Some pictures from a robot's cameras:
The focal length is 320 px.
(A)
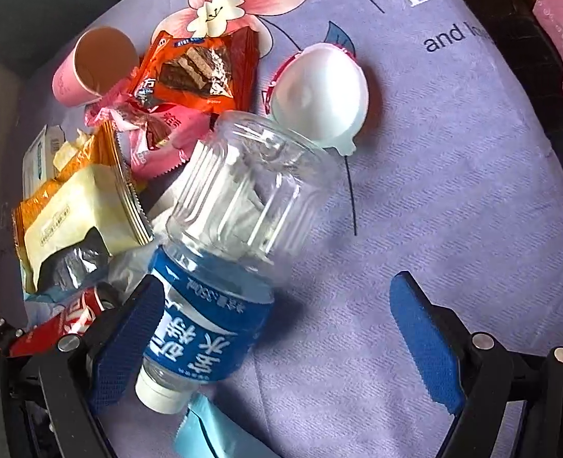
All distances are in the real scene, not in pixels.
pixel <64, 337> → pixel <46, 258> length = 15.1 cm
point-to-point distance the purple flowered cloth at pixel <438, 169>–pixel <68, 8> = 59.9 cm
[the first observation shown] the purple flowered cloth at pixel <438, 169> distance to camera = 15.3 cm
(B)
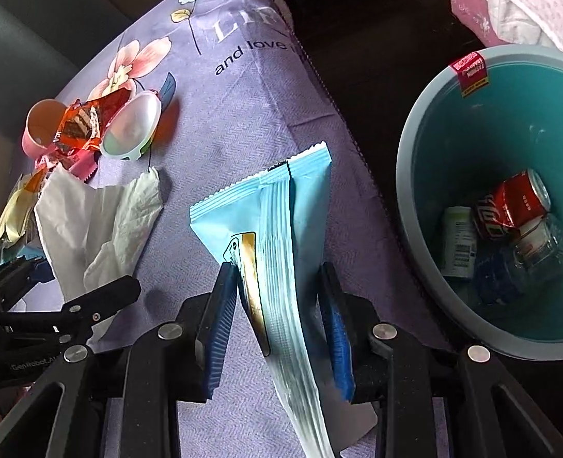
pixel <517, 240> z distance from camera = 28.5 cm
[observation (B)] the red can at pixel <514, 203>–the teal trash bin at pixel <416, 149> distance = 18.8 cm
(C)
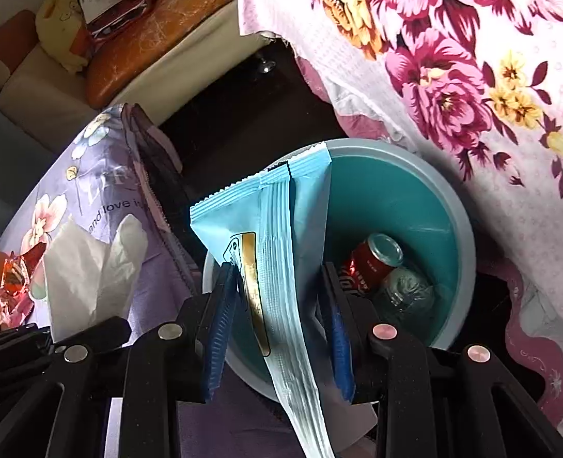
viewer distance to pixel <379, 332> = 8.0 cm
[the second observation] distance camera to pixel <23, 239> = 23.7 cm
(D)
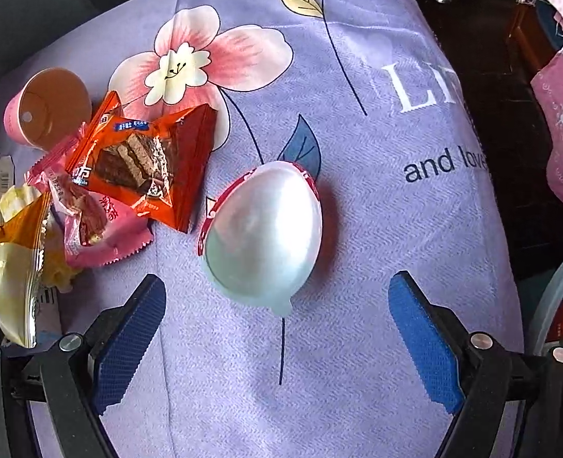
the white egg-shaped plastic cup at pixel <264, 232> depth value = 16.8 cm
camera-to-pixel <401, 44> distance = 17.9 cm
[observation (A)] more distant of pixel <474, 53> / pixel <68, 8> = Pixel <68, 8>
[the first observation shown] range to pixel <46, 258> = 18.0 cm
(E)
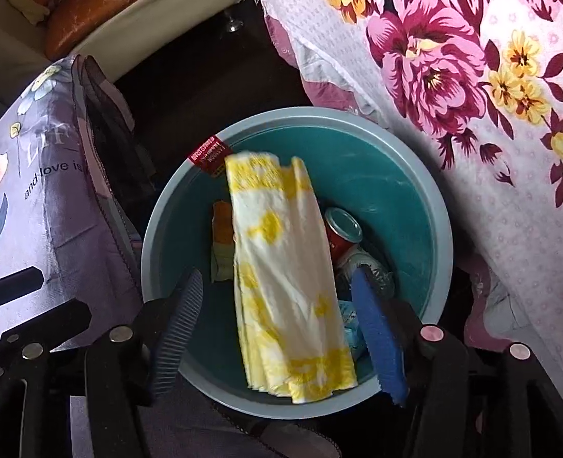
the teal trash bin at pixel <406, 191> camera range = 22.9 cm
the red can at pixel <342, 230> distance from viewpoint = 35.6 cm
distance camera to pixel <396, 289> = 34.4 cm
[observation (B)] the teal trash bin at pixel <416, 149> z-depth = 20.1 cm
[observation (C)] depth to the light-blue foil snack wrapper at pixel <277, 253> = 10.4 cm
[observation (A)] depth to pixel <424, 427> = 13.2 cm
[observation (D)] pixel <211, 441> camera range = 15.0 cm
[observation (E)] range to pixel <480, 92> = 16.2 cm
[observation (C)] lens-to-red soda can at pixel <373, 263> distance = 37.6 cm
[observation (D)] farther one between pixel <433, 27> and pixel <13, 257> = Pixel <433, 27>
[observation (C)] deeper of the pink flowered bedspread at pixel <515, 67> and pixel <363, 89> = Pixel <363, 89>
